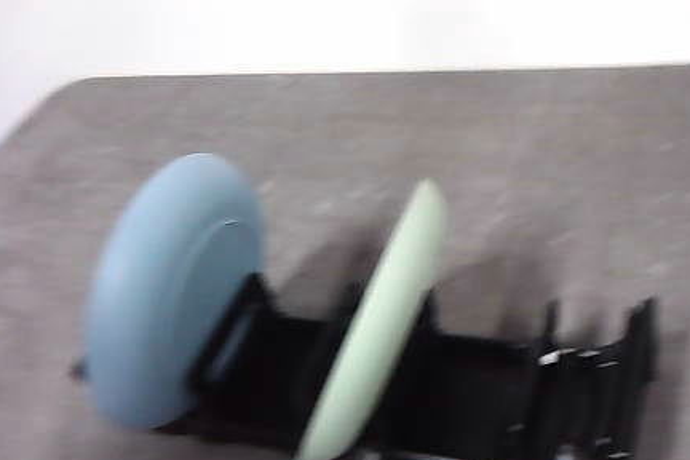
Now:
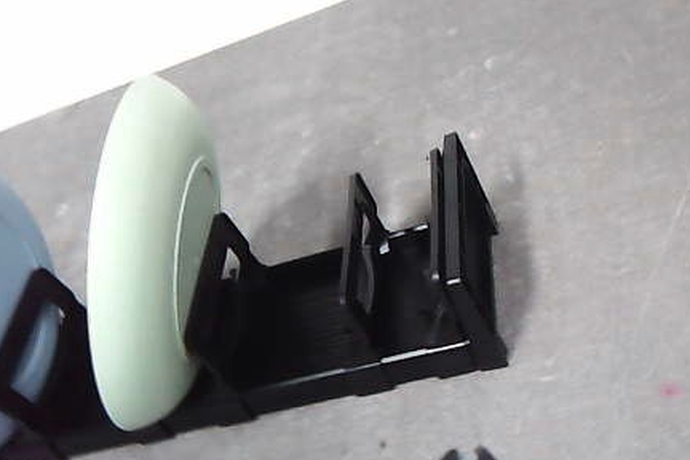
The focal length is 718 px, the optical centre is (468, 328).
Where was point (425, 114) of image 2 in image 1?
[618, 227]
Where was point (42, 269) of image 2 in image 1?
[255, 273]
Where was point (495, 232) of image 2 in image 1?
[652, 379]
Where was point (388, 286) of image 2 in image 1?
[542, 398]
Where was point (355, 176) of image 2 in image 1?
[551, 304]
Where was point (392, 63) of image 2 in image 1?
[599, 157]
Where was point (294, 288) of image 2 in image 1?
[458, 360]
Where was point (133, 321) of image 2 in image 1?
[349, 405]
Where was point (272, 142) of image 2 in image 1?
[469, 197]
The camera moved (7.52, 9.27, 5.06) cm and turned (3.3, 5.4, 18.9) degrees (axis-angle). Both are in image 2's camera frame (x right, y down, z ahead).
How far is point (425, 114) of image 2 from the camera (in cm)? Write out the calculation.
In image 1: (618, 227)
Lens distortion: small
Corrected for the turn = (618, 227) rotated by (-3.3, -5.4, -18.9) degrees = (516, 238)
Disparity in y = 238 − 114 = 124 px
Pixels from centre = 238 − 328 = -90 px
Depth = (focal length × move down − pixels from centre × move ahead) ÷ disparity = (718 × 9.27 − (-90) × 5.06) ÷ 124 = (6655.86 − (-455.4)) ÷ 124 = 7111.26 ÷ 124 = 57.3 cm
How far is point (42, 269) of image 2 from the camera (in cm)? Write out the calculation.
In image 1: (255, 273)
Lens distortion: small
Corrected for the turn = (255, 273) rotated by (-3.3, -5.4, -18.9) degrees = (180, 398)
Disparity in x = 180 − 42 = 138 px
Pixels from centre = 180 − 468 = -288 px
Depth = (focal length × move right − pixels from centre × move ahead) ÷ disparity = (718 × 7.52 − (-288) × 5.06) ÷ 138 = (5399.36 − (-1457.28)) ÷ 138 = 6856.64 ÷ 138 = 49.7 cm
